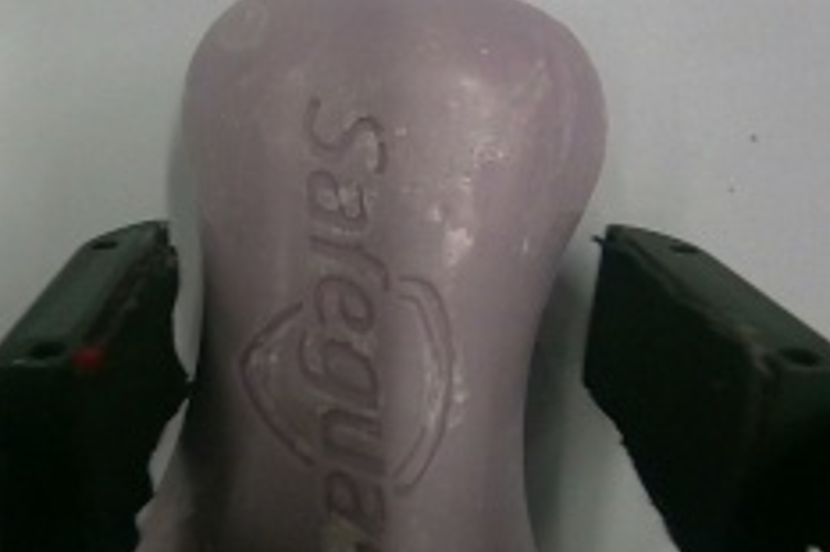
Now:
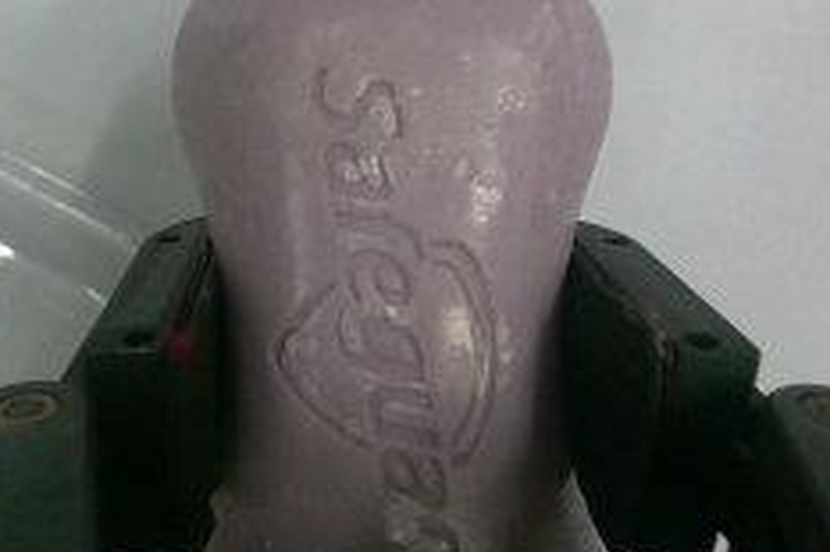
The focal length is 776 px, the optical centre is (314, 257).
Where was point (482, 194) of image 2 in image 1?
moved
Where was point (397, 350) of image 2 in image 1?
moved
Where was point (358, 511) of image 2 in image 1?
moved
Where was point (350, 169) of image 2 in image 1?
moved
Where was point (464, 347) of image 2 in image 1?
moved
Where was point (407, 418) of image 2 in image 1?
moved
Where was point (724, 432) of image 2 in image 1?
on the gripper
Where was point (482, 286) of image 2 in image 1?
moved
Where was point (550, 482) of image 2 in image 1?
on the gripper
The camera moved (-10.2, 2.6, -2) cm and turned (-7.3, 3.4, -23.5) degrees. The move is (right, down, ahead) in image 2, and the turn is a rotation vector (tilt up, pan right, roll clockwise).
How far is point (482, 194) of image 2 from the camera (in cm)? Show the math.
Match in image 1: it moved, so can't triangulate
Depth ≈ 6.9 cm
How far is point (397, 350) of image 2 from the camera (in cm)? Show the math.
Match in image 1: it moved, so can't triangulate
Depth ≈ 6.9 cm
